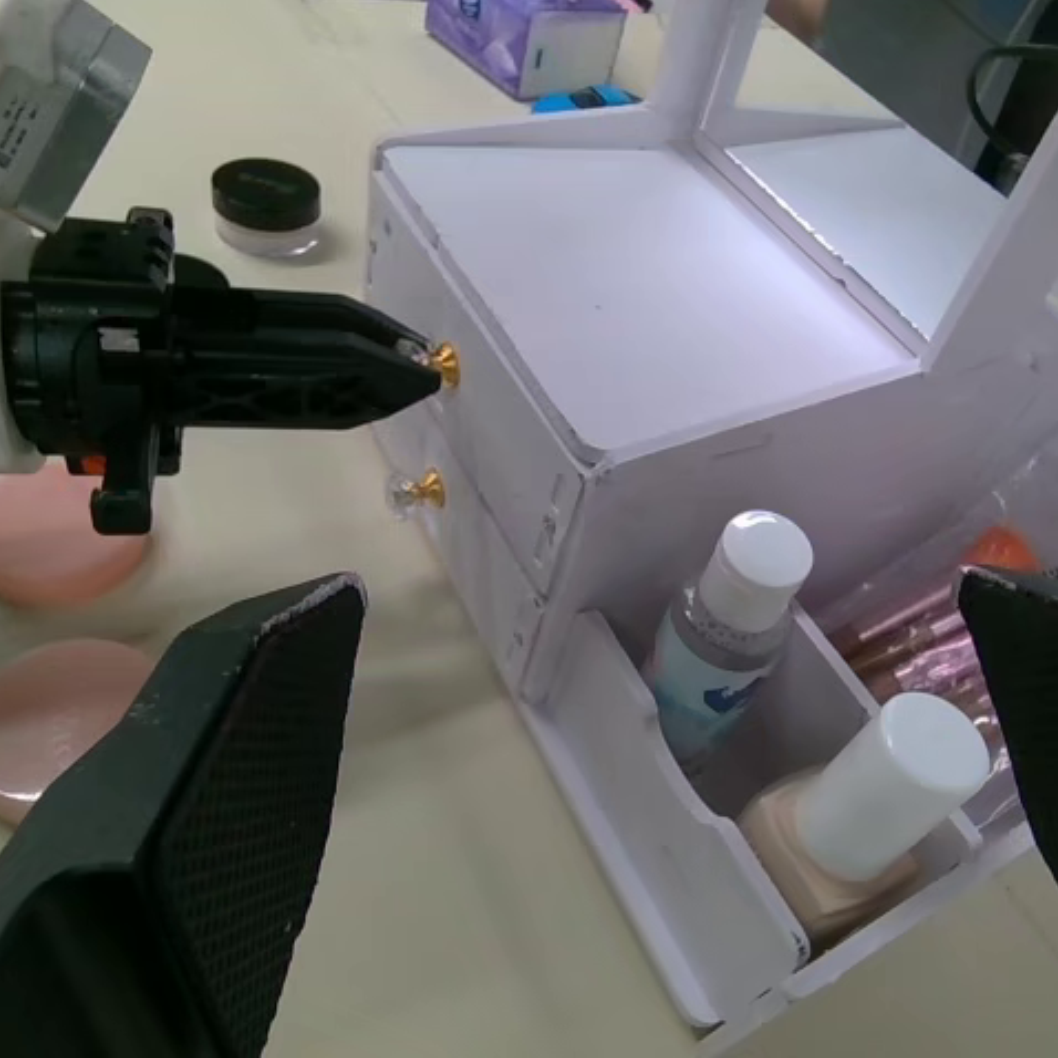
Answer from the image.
Question: Does the drawer @ (512, 454) need to move down or up in the image so that it reaches the small black round cap @ (257, 193)?
Answer: up

Question: For grasp planning: is the width of the white cap @ (906, 771) less than 1cm?
Answer: No

Question: To get to the white cap @ (906, 771), must the small black round cap @ (257, 193) move right or left in the picture?
Answer: right

Question: Moving the white cap @ (906, 771) so it sits at the small black round cap @ (257, 193): farther from the camera, or closer to the camera?
Answer: farther

